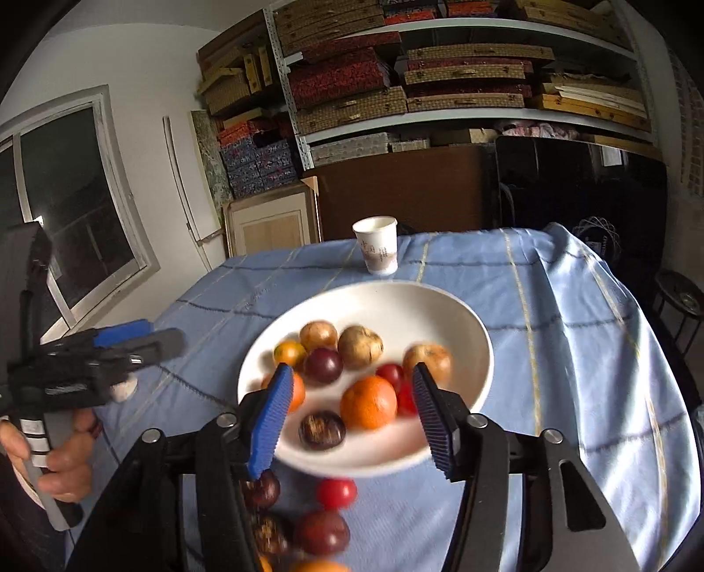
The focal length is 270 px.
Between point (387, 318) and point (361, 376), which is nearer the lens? Point (361, 376) is closer to the camera.
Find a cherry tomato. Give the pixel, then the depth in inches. (336, 492), 6.1 inches
